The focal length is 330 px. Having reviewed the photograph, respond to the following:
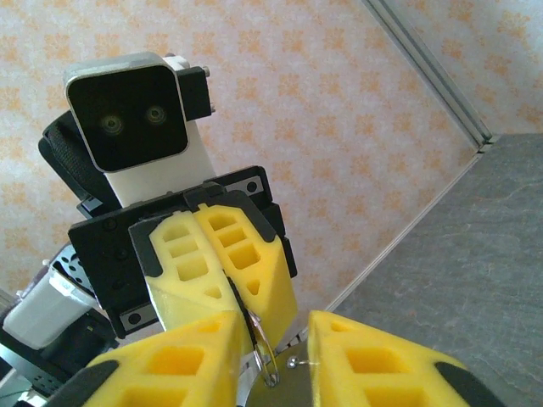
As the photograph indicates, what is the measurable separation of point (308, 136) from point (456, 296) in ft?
1.415

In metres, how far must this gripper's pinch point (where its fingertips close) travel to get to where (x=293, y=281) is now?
0.737

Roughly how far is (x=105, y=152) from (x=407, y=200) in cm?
78.5

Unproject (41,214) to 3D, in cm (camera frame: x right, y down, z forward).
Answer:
(-49.2, 3.0, 69.5)

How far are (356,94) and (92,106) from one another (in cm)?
70.0

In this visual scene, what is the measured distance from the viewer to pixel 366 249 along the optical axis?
2.709 ft

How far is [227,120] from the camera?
718 mm

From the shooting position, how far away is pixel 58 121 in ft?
0.656

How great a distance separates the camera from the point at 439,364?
0.208ft

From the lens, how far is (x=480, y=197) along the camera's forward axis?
0.634m

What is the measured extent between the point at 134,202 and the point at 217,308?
0.089 metres

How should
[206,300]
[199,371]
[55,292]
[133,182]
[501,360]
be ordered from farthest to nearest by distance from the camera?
1. [501,360]
2. [55,292]
3. [133,182]
4. [206,300]
5. [199,371]

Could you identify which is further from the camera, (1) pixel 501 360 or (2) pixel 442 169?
(2) pixel 442 169

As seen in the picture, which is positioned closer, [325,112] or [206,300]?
[206,300]

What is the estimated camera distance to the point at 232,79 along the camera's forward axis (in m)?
0.704

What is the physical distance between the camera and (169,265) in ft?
0.382

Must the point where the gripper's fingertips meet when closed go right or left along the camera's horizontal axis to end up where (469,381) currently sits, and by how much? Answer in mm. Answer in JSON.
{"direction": "right", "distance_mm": 34}

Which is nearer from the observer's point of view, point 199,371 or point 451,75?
point 199,371

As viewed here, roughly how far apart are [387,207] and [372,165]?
0.112m

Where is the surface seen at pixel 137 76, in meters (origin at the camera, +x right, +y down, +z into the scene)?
(-0.056, -0.050, 0.134)

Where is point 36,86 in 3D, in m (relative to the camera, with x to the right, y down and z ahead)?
(-0.472, -0.225, 0.649)

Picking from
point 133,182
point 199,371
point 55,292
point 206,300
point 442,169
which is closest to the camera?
point 199,371

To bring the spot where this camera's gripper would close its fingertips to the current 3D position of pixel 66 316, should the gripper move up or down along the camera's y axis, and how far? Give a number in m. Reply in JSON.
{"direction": "down", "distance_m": 0.092}

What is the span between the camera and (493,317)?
0.449 meters

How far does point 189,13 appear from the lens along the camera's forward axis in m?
0.668

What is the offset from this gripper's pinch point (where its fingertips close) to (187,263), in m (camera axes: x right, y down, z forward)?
(-0.032, -0.013, 0.025)

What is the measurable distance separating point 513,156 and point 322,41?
1.495 ft
